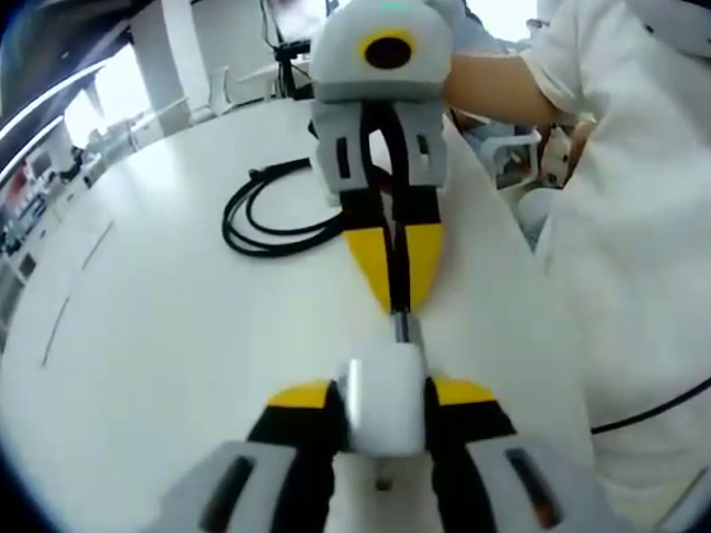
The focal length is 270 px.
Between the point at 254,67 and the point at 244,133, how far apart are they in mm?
3747

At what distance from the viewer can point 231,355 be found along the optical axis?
0.150 meters

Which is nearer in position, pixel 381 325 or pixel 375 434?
pixel 375 434

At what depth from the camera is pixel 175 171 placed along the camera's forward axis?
1.252ft

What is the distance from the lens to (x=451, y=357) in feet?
0.431

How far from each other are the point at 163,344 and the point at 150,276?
9.3cm

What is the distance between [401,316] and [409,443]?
2.78 inches

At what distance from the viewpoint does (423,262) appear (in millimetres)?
140

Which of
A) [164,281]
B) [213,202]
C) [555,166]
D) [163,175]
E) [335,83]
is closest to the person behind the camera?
[335,83]

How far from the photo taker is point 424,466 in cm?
9.7

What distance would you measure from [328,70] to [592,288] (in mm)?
206

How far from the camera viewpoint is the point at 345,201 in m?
0.139

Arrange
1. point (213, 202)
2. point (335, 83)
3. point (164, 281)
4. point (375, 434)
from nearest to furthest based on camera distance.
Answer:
point (375, 434), point (335, 83), point (164, 281), point (213, 202)

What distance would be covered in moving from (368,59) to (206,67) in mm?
4345

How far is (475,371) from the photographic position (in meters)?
0.123

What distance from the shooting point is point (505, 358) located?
124mm

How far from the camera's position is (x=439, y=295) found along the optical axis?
0.158m

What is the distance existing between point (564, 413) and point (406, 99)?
0.649 ft

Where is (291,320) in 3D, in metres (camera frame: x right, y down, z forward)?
(-0.040, 0.034, 0.162)

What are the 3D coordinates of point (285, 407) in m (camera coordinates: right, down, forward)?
(-0.026, 0.051, 0.084)

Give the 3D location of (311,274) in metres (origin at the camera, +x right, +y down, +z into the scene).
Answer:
(-0.030, 0.006, 0.184)

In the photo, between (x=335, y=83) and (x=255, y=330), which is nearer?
(x=335, y=83)
